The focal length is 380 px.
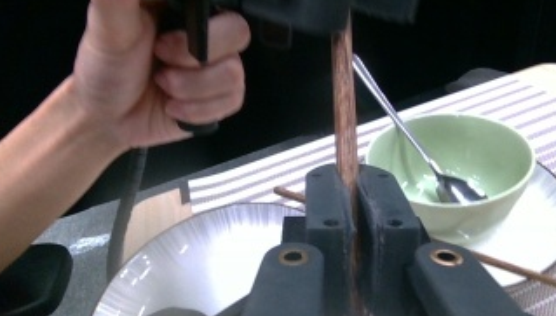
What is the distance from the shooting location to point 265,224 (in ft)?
1.069

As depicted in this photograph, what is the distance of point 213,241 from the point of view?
32.9 centimetres

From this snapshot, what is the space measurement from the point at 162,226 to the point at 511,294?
318 millimetres

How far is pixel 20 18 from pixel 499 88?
1.067 meters

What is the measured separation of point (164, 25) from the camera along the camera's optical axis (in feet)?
0.657

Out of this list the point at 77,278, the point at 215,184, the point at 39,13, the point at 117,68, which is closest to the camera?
the point at 117,68

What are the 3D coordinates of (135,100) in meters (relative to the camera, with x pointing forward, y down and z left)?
(0.218, -0.032, 0.079)

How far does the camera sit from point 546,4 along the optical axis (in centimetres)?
124.8

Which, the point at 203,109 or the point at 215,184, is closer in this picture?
the point at 203,109

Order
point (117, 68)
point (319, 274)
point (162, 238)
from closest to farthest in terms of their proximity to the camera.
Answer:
point (319, 274) < point (117, 68) < point (162, 238)

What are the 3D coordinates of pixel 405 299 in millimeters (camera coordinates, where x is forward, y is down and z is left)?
(76, 29, -27)

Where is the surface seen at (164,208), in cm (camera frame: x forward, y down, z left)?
(42.3, 5.5, 12.2)

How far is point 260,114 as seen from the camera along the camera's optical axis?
1.388 meters

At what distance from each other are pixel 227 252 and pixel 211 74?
173 millimetres

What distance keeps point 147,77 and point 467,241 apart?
9.19 inches

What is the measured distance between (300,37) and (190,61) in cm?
114.5

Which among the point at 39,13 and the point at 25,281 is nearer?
the point at 25,281

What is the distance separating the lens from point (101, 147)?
0.241 m

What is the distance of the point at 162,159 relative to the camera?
4.489 ft

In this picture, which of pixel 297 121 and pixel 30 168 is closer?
pixel 30 168

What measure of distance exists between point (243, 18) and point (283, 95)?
118.9 centimetres

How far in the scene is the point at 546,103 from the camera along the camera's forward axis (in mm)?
426

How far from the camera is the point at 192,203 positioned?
0.414 meters
